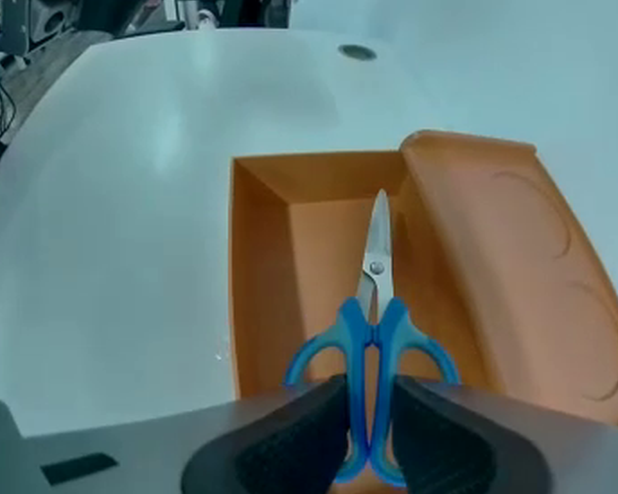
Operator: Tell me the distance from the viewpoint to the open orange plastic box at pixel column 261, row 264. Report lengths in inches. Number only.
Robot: 8.8
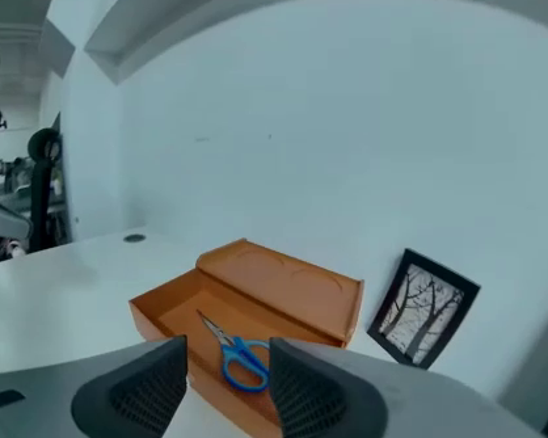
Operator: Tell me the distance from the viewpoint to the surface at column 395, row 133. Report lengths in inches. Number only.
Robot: 11.7
